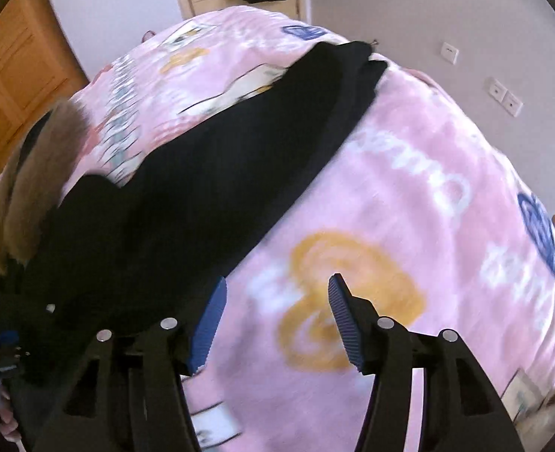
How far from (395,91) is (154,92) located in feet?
1.405

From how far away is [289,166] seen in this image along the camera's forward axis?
203 mm

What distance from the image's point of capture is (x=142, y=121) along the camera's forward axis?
1.011ft

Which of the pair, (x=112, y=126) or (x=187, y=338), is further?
(x=112, y=126)

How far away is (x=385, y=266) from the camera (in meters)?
0.173

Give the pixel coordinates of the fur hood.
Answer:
(33, 183)

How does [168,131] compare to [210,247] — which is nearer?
[210,247]

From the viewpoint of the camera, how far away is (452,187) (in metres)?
0.194

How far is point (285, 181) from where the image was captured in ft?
0.650

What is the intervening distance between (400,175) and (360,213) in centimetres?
6.6

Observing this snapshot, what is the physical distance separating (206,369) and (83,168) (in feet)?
1.239

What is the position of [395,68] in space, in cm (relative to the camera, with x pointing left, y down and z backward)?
(-20.3, -26.8, -28.9)

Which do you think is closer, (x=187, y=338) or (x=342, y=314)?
(x=187, y=338)

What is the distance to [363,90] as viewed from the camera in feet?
0.748

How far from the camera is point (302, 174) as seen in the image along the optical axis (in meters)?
0.200

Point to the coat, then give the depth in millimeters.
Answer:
(209, 183), 208 millimeters

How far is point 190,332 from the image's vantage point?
73 millimetres

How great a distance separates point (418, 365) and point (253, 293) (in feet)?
0.438

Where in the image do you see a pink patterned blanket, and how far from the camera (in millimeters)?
[427,198], 193 millimeters

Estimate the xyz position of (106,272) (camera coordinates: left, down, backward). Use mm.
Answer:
(161, 45, -171)
